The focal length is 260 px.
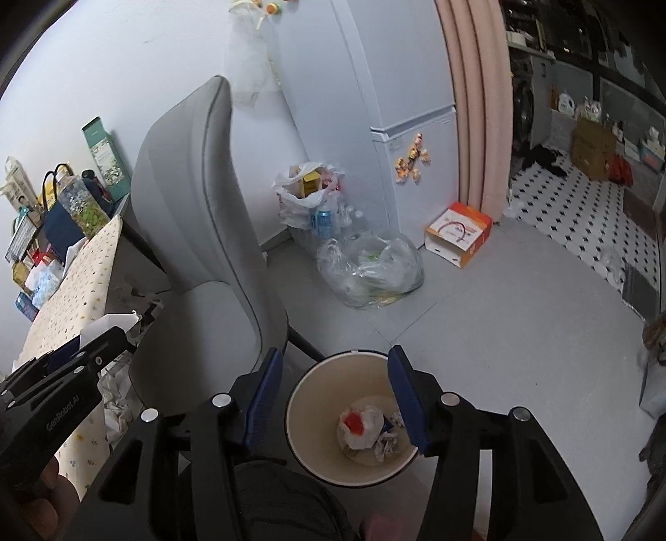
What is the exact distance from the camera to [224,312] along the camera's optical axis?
562 millimetres

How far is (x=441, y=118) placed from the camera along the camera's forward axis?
742mm

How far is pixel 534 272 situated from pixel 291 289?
110.1 cm

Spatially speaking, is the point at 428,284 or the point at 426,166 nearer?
the point at 426,166

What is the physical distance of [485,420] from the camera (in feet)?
0.21

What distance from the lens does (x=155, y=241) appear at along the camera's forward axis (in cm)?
55.9

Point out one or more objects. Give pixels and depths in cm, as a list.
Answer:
- pink curtain (479, 104): 65.3 cm

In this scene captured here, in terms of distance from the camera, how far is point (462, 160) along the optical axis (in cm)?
92.0

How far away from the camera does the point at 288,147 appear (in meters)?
1.05

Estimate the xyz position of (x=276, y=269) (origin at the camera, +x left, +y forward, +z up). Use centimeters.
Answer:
(28.3, 126.5, 8.3)

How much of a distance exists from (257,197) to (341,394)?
974mm

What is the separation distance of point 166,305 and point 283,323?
1.345 feet

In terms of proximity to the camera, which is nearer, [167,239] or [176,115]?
[176,115]

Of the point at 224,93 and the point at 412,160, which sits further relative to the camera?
the point at 412,160

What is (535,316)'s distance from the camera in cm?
74.4

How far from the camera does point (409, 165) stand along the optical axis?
2.521 feet

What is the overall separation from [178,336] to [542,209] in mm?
1747

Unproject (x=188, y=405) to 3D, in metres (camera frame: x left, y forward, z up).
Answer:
(0.300, 0.429, -0.249)
